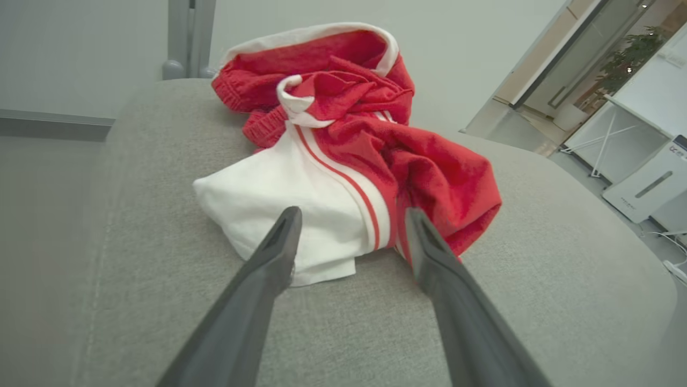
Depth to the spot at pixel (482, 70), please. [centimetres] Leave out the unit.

83.6

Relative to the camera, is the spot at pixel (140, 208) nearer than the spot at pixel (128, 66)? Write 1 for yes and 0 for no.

1

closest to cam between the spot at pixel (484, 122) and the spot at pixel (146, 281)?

spot at pixel (146, 281)

